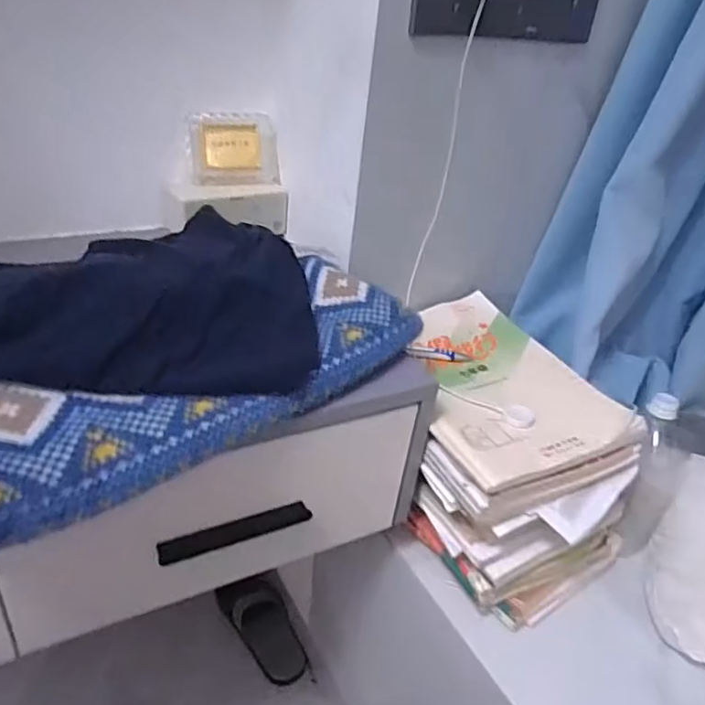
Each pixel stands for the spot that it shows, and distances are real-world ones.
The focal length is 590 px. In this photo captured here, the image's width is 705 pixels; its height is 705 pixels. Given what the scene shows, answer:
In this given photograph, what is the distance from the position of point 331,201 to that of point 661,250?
0.423m

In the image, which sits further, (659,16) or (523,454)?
(659,16)

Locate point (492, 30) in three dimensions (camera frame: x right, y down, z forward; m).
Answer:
(0.153, -0.353, 0.663)

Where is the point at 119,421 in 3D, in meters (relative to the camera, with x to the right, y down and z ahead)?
(-0.172, 0.051, 0.433)

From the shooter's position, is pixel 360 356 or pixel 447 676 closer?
pixel 360 356

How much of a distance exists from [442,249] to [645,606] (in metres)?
0.505

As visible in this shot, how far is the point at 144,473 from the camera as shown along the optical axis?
420mm

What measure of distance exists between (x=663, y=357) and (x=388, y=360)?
517 mm

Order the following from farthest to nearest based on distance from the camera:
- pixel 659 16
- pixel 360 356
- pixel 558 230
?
1. pixel 558 230
2. pixel 659 16
3. pixel 360 356

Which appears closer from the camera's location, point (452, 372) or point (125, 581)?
point (125, 581)

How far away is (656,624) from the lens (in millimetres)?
669

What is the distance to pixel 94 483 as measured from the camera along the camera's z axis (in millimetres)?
400

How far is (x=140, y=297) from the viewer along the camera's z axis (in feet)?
1.585

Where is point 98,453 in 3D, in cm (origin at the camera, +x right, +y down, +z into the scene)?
(-17.8, 7.1, 41.0)

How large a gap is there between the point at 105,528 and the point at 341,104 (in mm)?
495

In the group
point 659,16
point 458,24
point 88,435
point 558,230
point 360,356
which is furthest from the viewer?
point 558,230

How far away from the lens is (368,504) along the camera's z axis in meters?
0.629

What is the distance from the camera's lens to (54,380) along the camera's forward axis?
0.437 metres

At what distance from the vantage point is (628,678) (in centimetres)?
65.2

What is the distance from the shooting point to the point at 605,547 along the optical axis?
27.95 inches

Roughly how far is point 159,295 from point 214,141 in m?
0.378

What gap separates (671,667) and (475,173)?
628mm

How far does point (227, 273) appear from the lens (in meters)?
0.521
